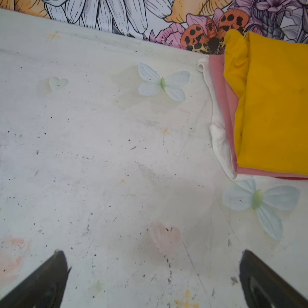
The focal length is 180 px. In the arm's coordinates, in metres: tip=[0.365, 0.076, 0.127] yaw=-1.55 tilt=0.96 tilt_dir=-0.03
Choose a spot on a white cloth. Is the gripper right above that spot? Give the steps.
White cloth: pixel (220, 138)
Going straight down, the gripper lands at: (144, 261)
Offset right in the picture: about 0.114 m
Offset up in the picture: about 0.153 m
Picture right, in the arm's axes = (cos(yaw), sin(yaw)) = (cos(-1.55), sin(-1.55)) = (0.021, -1.000)
Picture up, in the arm's axes = (-sin(yaw), cos(yaw)) = (1.000, 0.021)
Move = offset right * picture right + offset up * picture up = 0.114 * (0.021, -1.000) + 0.153 * (1.000, 0.021) = (0.155, -0.111) m
New position = tip + move = (0.365, 0.076) + (0.155, -0.111) = (0.520, -0.035) m
Distance to move = sqrt(0.155^2 + (-0.111)^2) = 0.191 m
Lined up (within 0.02 m)? 0.191 >= 0.02, so no
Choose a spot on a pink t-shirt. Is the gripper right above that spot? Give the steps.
Pink t-shirt: pixel (224, 92)
Going straight down, the gripper lands at: (144, 261)
Offset right in the picture: about 0.131 m
Offset up in the picture: about 0.233 m
Picture right, in the arm's axes = (cos(yaw), sin(yaw)) = (cos(-1.55), sin(-1.55)) = (0.021, -1.000)
Picture up, in the arm's axes = (-sin(yaw), cos(yaw)) = (1.000, 0.021)
Move = offset right * picture right + offset up * picture up = 0.131 * (0.021, -1.000) + 0.233 * (1.000, 0.021) = (0.236, -0.126) m
New position = tip + move = (0.365, 0.076) + (0.236, -0.126) = (0.601, -0.050) m
Distance to move = sqrt(0.236^2 + (-0.126)^2) = 0.268 m
Lined up (within 0.02 m)? 0.268 >= 0.02, so no
